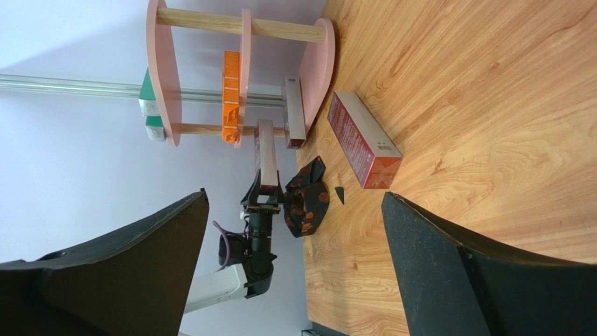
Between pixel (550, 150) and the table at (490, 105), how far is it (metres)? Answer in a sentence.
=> My estimate is 0.065 m.
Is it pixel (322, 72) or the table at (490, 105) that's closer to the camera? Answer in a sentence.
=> The table at (490, 105) is in front.
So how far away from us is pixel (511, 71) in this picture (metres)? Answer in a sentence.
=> It's about 0.240 m away.
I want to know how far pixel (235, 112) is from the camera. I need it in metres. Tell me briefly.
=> Maybe 0.630 m.
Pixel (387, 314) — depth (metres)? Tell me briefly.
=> Somewhere near 0.411 m.
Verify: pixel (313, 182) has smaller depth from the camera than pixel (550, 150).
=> no
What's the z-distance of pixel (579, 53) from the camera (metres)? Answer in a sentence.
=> It's roughly 0.195 m from the lens.
